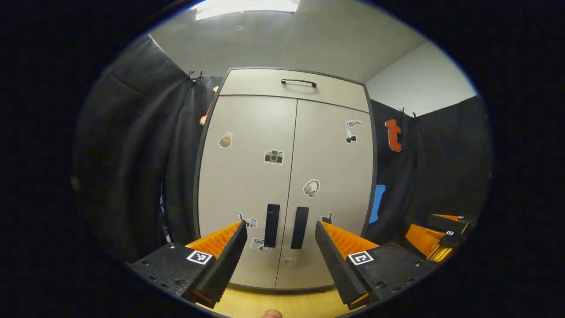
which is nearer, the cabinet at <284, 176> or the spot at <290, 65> the cabinet at <284, 176>
